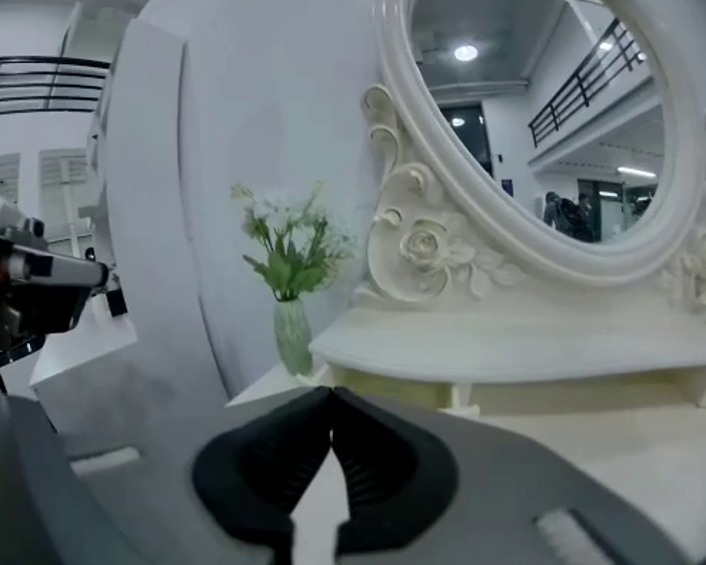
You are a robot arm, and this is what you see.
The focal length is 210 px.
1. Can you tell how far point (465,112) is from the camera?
I'd estimate 0.252m.
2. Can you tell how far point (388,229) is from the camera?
I'd estimate 0.309m.
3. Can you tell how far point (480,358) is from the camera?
I'd estimate 0.198m.
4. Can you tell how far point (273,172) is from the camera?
I'd estimate 0.425m.
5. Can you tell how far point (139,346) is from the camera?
I'd estimate 0.481m.
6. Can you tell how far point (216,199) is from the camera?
I'd estimate 0.525m.
